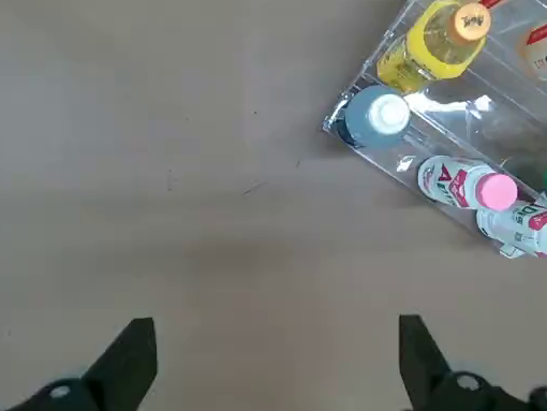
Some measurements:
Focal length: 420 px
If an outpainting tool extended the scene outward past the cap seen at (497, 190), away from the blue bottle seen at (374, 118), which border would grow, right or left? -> right
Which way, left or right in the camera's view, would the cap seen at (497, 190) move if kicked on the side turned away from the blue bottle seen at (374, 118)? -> left
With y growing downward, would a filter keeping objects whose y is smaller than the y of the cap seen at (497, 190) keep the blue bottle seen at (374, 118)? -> yes
